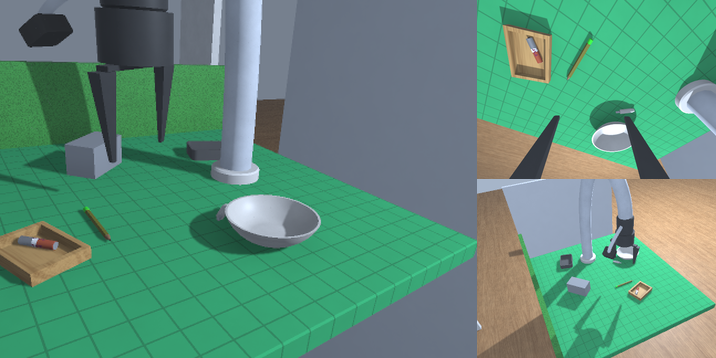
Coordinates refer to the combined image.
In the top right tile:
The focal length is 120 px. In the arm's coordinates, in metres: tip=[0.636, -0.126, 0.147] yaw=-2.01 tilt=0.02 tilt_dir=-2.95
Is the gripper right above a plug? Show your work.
Plug: pixel (625, 111)
Where the gripper would land: (592, 81)
Error right in the image: about 0.088 m
Error up in the image: about -0.080 m
Image right, in the arm's axes = (cos(yaw), sin(yaw)) = (cos(-2.01), sin(-2.01)) = (-0.425, -0.905)
Image up, in the arm's axes = (-sin(yaw), cos(yaw)) = (0.905, -0.425)
Move = error right * image right + error up * image up = 0.088 * (-0.425, -0.905) + (-0.080) * (0.905, -0.425) = (-0.110, -0.046) m
Target = tip + move = (0.636, -0.126) + (-0.110, -0.046) = (0.526, -0.172) m
Distance to move = sqrt((-0.110)^2 + (-0.046)^2) = 0.119 m
Lined up (within 0.02 m)? 0.119 >= 0.02, so no
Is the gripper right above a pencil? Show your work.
Pencil: pixel (580, 58)
Where the gripper would land: (592, 81)
Error right in the image: about -0.024 m
Error up in the image: about 0.055 m
Image right, in the arm's axes = (cos(yaw), sin(yaw)) = (cos(-2.01), sin(-2.01)) = (-0.425, -0.905)
Image up, in the arm's axes = (-sin(yaw), cos(yaw)) = (0.905, -0.425)
Move = error right * image right + error up * image up = -0.024 * (-0.425, -0.905) + 0.055 * (0.905, -0.425) = (0.060, -0.002) m
Target = tip + move = (0.636, -0.126) + (0.060, -0.002) = (0.696, -0.128) m
Distance to move = sqrt(0.060^2 + (-0.002)^2) = 0.060 m
Lined up (within 0.02 m)? 0.060 >= 0.02, so no
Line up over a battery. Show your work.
Battery: pixel (534, 50)
Where the gripper would land: (592, 81)
Error right in the image: about -0.103 m
Error up in the image: about 0.069 m
Image right, in the arm's axes = (cos(yaw), sin(yaw)) = (cos(-2.01), sin(-2.01)) = (-0.425, -0.905)
Image up, in the arm's axes = (-sin(yaw), cos(yaw)) = (0.905, -0.425)
Move = error right * image right + error up * image up = -0.103 * (-0.425, -0.905) + 0.069 * (0.905, -0.425) = (0.106, 0.064) m
Target = tip + move = (0.636, -0.126) + (0.106, 0.064) = (0.742, -0.062) m
Distance to move = sqrt(0.106^2 + 0.064^2) = 0.124 m
Already lined up (within 0.02 m)? 0.124 >= 0.02, so no
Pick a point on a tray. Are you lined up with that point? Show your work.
Tray: pixel (525, 55)
Where the gripper would land: (592, 81)
Error right in the image: about -0.127 m
Error up in the image: about 0.055 m
Image right, in the arm's axes = (cos(yaw), sin(yaw)) = (cos(-2.01), sin(-2.01)) = (-0.425, -0.905)
Image up, in the arm's axes = (-sin(yaw), cos(yaw)) = (0.905, -0.425)
Move = error right * image right + error up * image up = -0.127 * (-0.425, -0.905) + 0.055 * (0.905, -0.425) = (0.104, 0.092) m
Target = tip + move = (0.636, -0.126) + (0.104, 0.092) = (0.740, -0.034) m
Distance to move = sqrt(0.104^2 + 0.092^2) = 0.139 m
Lined up (within 0.02 m)? 0.139 >= 0.02, so no
